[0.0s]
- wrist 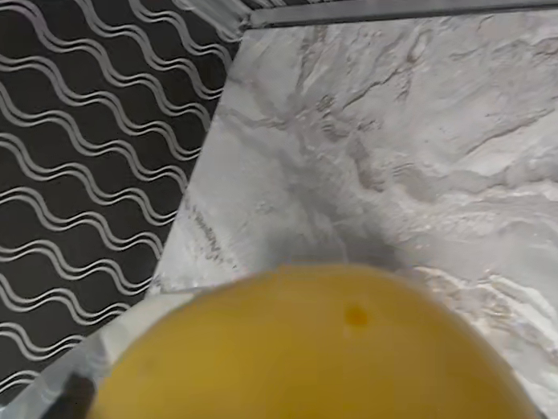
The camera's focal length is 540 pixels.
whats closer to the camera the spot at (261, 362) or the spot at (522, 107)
the spot at (261, 362)
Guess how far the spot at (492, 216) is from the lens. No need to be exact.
380 mm
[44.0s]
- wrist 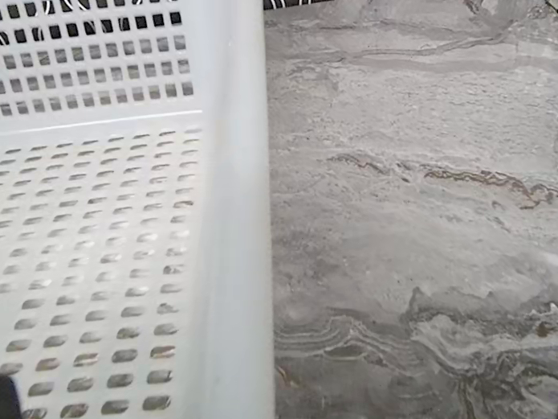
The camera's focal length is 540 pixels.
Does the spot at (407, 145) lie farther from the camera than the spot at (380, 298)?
yes
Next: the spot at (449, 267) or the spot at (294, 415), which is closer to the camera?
the spot at (294, 415)
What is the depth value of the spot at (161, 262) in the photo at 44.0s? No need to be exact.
262 mm
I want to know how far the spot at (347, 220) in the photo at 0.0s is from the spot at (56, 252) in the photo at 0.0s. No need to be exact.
340 mm
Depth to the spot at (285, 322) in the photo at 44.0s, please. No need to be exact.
239 mm
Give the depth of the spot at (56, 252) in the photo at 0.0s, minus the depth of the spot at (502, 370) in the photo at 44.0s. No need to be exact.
400 mm
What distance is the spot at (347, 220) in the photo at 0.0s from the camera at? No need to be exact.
464 mm
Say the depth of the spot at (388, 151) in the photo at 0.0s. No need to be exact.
454 mm
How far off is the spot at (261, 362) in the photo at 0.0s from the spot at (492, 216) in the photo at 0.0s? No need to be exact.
345 mm
